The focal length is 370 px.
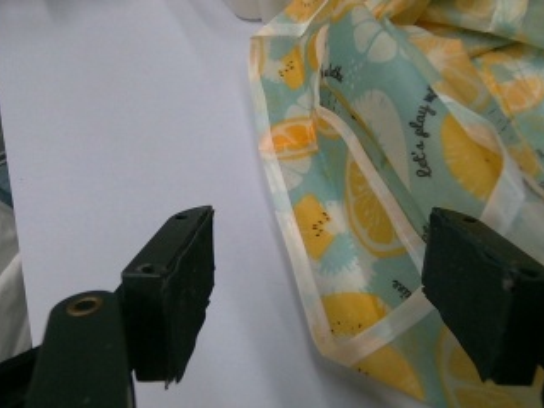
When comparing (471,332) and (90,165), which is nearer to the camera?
(471,332)

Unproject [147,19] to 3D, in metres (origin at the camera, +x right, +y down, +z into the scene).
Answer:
(-0.092, -0.137, 0.276)

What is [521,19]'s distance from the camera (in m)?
0.179

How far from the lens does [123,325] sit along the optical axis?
62mm

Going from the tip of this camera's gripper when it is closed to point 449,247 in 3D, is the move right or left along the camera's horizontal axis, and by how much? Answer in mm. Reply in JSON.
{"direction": "right", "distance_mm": 28}

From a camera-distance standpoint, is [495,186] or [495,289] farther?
[495,186]

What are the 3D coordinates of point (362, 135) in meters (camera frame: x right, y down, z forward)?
(0.035, -0.027, 0.143)

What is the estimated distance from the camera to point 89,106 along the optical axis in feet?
0.770

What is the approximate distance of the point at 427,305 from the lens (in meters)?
0.095

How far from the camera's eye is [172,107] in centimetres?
21.9

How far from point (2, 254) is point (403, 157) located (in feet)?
0.973

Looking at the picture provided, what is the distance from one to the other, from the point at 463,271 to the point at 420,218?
42 millimetres

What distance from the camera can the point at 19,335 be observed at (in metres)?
0.262

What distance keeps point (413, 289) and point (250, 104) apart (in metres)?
0.134

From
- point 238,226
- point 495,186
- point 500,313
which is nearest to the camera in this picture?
point 500,313

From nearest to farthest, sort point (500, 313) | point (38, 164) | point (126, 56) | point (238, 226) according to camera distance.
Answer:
point (500, 313) → point (238, 226) → point (38, 164) → point (126, 56)

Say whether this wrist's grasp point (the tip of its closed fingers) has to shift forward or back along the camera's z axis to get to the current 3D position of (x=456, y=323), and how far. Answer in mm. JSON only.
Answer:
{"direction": "back", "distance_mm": 32}

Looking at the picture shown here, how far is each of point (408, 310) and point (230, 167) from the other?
111mm

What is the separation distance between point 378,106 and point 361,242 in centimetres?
5.3

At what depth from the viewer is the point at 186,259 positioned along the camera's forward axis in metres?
0.077

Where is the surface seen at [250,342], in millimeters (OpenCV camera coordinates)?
(-8, 53, 141)

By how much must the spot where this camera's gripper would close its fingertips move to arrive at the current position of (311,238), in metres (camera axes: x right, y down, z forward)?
(0.004, 0.008, 0.042)

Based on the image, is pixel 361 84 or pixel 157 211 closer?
pixel 361 84

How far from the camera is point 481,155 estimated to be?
105 millimetres

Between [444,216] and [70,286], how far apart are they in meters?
0.158

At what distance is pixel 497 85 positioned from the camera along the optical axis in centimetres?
18.1

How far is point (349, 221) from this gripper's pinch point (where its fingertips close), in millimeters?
50
